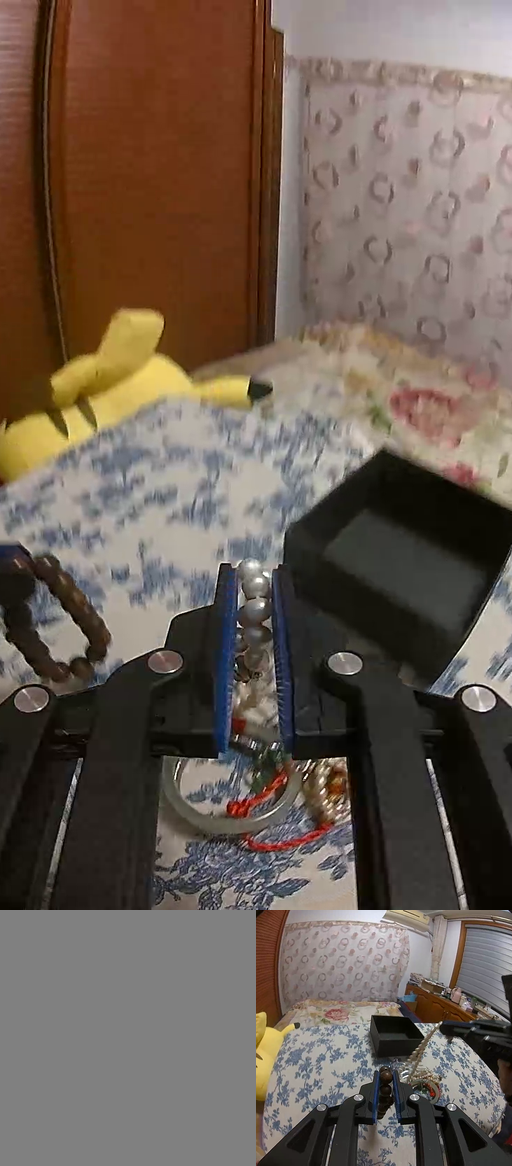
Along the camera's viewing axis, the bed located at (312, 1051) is 0.9 feet out.
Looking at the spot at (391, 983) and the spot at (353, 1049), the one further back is the spot at (391, 983).
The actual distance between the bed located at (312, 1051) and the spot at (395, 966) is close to 7.2 feet.
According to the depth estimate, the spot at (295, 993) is 5.3 feet from the camera.
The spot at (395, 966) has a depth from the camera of 6.4 feet.
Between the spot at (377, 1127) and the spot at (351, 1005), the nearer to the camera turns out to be the spot at (377, 1127).
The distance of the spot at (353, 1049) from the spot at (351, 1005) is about 3.8 feet.
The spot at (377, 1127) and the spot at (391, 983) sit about 7.6 feet from each other.
